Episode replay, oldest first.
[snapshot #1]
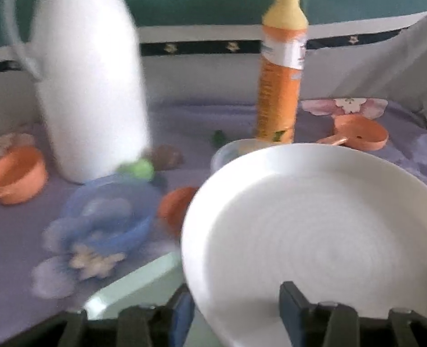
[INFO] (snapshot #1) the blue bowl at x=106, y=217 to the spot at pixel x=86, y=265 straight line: 73 mm
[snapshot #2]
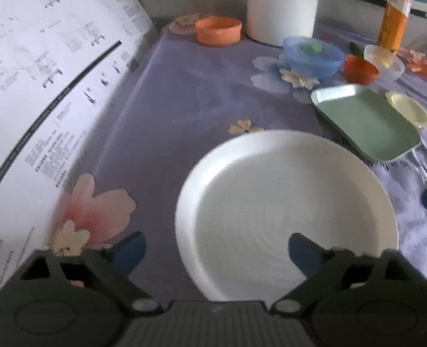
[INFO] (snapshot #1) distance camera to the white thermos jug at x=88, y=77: 366 mm
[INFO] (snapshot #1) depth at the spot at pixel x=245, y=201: 203 mm
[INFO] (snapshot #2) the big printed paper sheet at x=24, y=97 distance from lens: 225 mm
